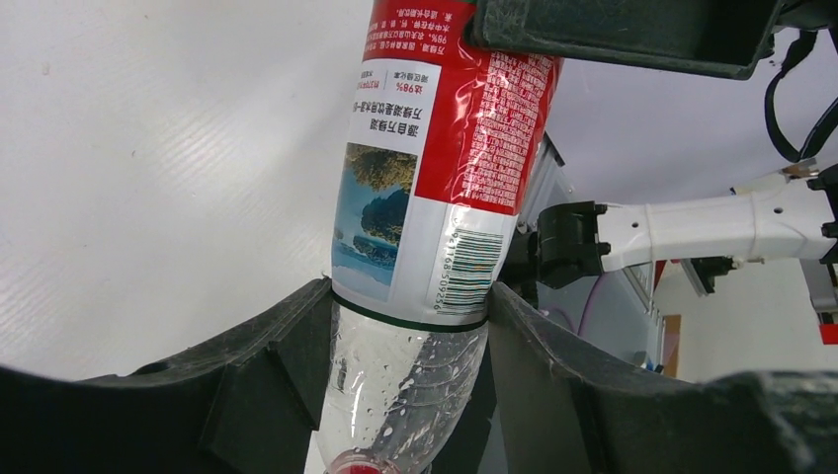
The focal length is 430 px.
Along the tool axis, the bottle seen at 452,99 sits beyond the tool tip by 2 cm.
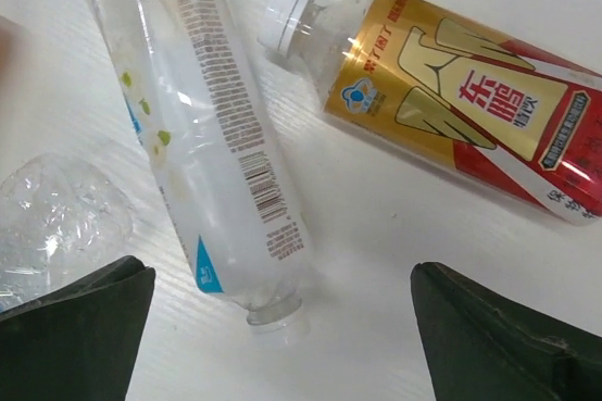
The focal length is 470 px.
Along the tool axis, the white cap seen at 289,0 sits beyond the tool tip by 13 cm.
